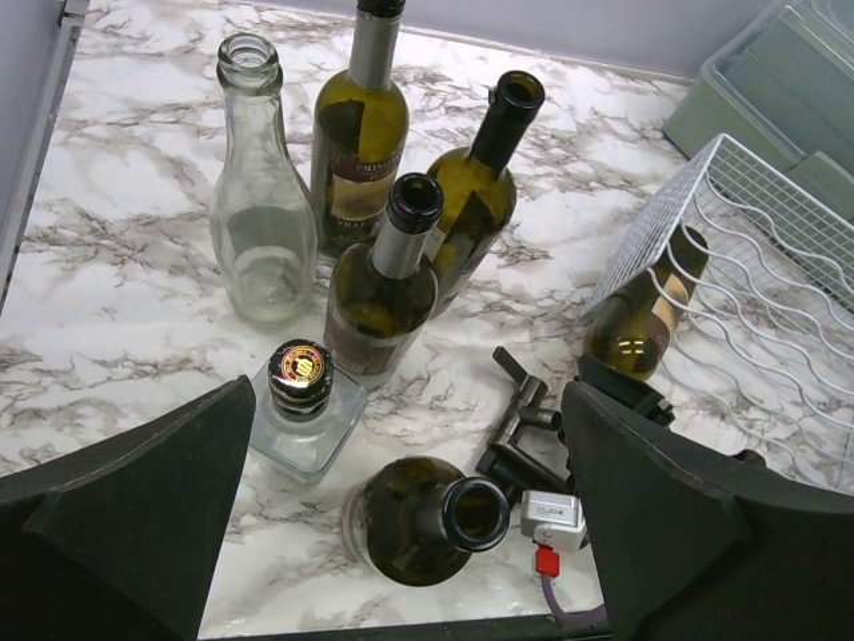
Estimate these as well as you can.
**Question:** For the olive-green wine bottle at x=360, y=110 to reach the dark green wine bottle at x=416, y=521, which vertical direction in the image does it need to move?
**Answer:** Down.

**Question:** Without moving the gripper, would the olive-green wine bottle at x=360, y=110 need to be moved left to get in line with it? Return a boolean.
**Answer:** False

